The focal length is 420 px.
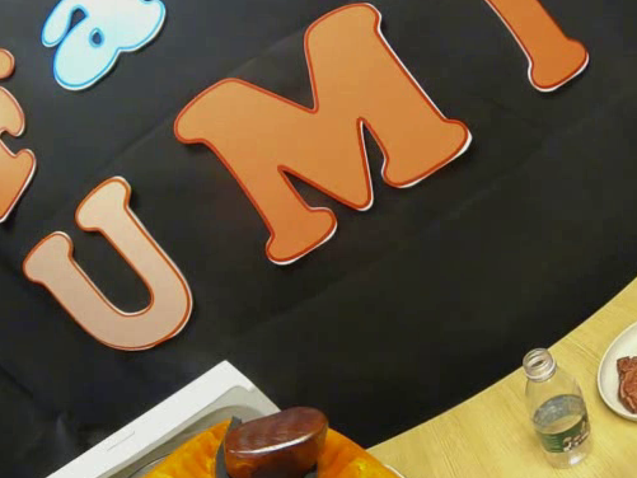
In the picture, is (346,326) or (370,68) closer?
(370,68)

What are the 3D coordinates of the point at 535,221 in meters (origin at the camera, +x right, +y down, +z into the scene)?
(0.372, -0.032, 0.620)

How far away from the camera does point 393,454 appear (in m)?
0.588

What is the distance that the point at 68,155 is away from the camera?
583mm

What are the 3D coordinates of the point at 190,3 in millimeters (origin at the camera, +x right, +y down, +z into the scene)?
(-192, -436, 528)

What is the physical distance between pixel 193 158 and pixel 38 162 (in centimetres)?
30.5

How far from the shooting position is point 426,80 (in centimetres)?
56.3

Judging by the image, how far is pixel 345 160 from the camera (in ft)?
1.930

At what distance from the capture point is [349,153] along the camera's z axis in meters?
0.586

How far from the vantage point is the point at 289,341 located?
66.4 centimetres

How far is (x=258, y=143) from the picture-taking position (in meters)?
0.579

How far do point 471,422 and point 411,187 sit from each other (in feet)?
1.421

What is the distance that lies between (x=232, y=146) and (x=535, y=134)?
494 millimetres

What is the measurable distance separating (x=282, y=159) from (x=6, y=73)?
0.579 m

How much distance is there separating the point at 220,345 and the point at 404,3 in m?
0.718

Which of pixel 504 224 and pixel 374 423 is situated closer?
pixel 504 224

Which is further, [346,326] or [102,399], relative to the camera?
[102,399]

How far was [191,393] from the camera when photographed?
10.46 inches

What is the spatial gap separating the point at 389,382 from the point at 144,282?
479 millimetres

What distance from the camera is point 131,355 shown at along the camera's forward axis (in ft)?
2.243

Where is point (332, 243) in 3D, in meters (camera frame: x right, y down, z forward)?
(0.022, 0.008, 0.622)
